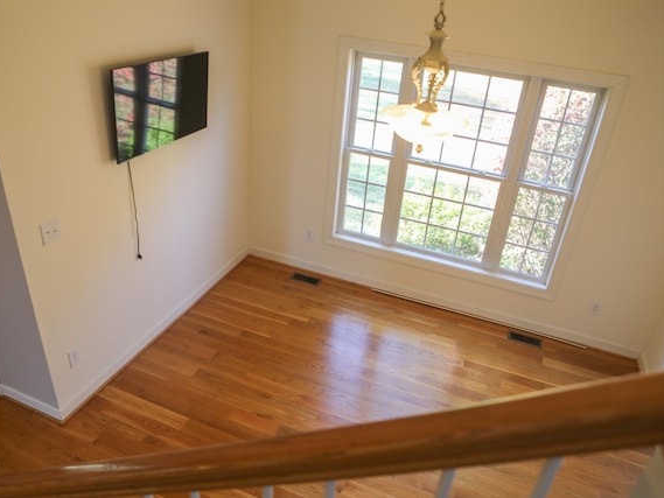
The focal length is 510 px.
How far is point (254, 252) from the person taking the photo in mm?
5159

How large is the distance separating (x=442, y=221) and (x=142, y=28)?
2.74 m

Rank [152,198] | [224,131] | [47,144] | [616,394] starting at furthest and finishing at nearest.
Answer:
[224,131], [152,198], [47,144], [616,394]

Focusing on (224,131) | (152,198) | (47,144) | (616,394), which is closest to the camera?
(616,394)

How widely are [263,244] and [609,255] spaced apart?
3066 mm

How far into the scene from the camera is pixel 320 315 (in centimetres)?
437

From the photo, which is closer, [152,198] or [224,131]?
[152,198]

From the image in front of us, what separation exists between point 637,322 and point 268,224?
3284 mm

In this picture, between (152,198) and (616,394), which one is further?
(152,198)

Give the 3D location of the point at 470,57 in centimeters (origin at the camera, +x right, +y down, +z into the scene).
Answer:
(99, -137, 363)

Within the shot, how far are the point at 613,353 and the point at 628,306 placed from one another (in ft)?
1.50

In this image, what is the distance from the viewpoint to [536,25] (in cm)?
341

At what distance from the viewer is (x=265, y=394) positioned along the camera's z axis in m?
3.52

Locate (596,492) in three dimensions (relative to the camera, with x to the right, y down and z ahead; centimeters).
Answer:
(154, 142, 295)

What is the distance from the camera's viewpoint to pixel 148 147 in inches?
129

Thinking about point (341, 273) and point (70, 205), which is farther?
point (341, 273)

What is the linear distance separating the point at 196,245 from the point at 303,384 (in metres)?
1.50

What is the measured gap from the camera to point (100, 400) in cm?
336

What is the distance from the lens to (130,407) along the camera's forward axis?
10.9ft

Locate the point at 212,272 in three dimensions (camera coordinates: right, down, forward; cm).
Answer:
(-108, 21, 460)

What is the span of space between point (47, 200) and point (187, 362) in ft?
5.16

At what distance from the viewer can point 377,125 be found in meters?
4.29

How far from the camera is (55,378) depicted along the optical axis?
10.1ft
